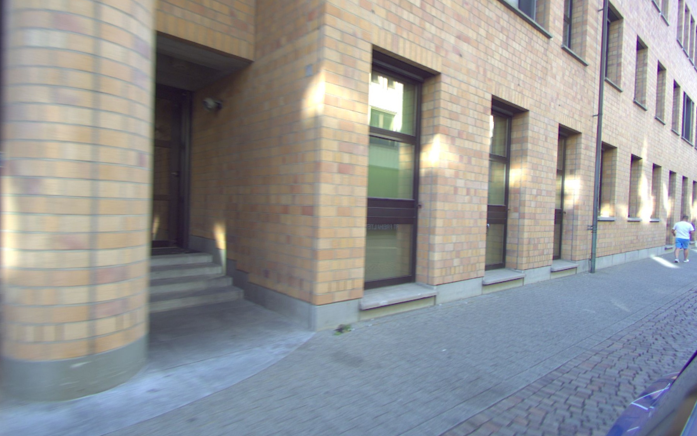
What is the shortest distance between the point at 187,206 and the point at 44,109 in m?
4.68

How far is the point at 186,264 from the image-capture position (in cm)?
606

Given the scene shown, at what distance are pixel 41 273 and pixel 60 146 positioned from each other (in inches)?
34.6

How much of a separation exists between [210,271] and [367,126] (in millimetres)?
3386

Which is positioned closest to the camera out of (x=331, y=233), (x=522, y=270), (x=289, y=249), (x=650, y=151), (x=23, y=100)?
(x=23, y=100)

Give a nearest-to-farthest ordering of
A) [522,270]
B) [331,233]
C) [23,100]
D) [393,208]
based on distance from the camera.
[23,100], [331,233], [393,208], [522,270]

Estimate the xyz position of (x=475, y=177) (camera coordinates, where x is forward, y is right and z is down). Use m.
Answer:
(6.58, 2.15, -0.66)

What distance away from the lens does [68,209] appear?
2.69 metres

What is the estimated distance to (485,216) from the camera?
6.84m

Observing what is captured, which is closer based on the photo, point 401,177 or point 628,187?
point 401,177

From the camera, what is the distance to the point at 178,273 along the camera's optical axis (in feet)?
18.9

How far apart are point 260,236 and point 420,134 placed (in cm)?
290

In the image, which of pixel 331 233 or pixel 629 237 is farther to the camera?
pixel 629 237

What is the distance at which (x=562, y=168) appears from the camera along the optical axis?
10091 mm

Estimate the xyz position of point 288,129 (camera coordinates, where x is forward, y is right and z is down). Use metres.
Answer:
(4.89, -0.78, -1.09)

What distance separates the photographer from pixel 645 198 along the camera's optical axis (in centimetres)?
1388

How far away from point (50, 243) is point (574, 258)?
10817 millimetres

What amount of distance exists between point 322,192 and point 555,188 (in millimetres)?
6566

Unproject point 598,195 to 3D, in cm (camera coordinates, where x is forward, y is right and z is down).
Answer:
(1218, 776, -66)

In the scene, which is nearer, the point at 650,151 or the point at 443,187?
the point at 443,187

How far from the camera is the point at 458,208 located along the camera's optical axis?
629cm

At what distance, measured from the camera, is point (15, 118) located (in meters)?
2.63

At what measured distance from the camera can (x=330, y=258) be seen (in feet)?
15.0
